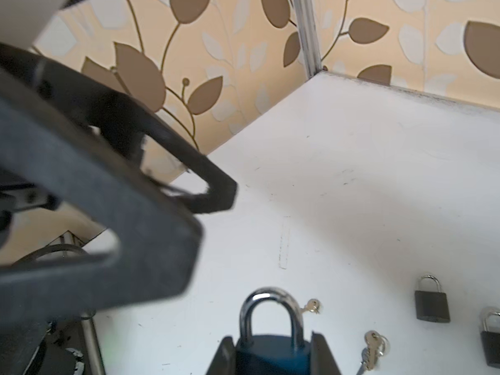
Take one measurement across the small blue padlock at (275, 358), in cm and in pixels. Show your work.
Physical size ≈ 2.1 cm
Edge pixels: (237, 360), (309, 358)
Apparent size = √((309 − 237)² + (360 − 358)²) = 72 px
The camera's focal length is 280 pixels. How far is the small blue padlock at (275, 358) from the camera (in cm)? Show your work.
Depth = focal length × physical size / apparent size = 280 × 2.1 / 72 = 8.2 cm
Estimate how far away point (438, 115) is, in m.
0.523
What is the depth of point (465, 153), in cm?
44.8
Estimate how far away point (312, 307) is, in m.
0.348
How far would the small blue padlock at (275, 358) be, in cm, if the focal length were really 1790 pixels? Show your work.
Depth = focal length × physical size / apparent size = 1790 × 2.1 / 72 = 52.2 cm
